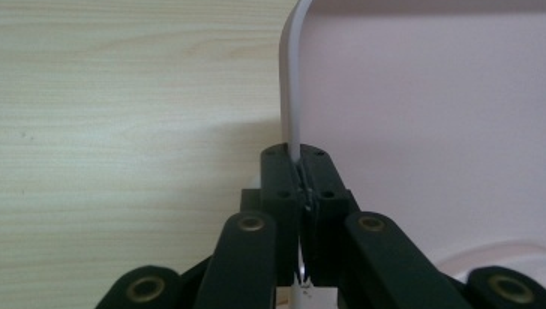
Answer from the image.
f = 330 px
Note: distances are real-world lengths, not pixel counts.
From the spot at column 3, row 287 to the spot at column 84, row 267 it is 51 mm.
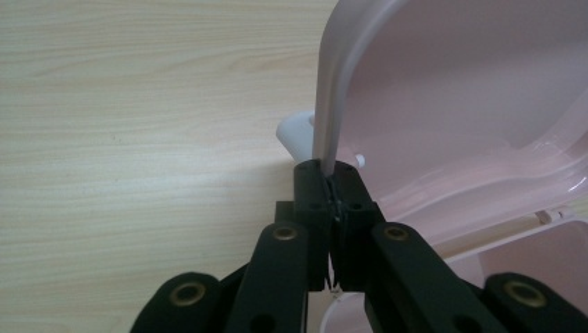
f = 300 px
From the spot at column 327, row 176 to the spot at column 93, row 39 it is 305 mm.
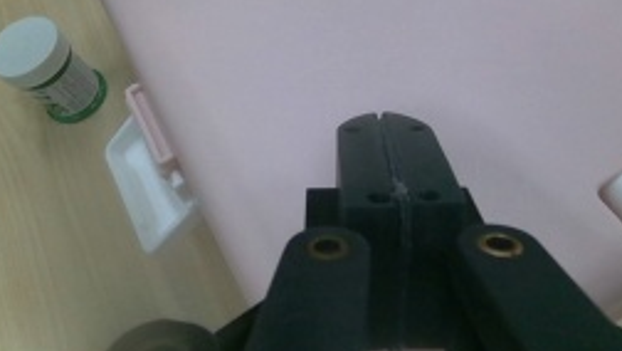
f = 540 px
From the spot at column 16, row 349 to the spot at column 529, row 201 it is 276 mm.
